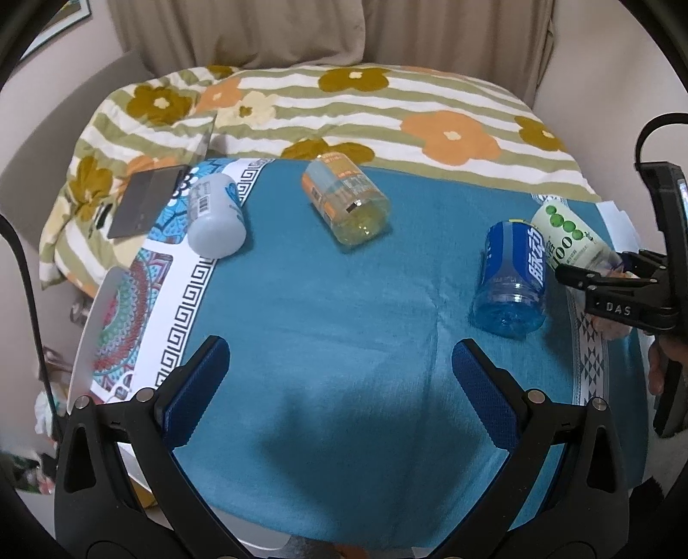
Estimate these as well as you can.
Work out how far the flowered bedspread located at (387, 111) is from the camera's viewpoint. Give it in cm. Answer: The depth is 70.0 cm.
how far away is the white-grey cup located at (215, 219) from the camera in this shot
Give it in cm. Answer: 21.9 cm.
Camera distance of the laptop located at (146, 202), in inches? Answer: 22.6 in, roughly.
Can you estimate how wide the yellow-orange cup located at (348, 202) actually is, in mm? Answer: It's about 57 mm across.
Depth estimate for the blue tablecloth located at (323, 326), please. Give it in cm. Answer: Roughly 22.4 cm.
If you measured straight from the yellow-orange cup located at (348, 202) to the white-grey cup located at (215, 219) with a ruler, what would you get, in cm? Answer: Approximately 12.0 cm.
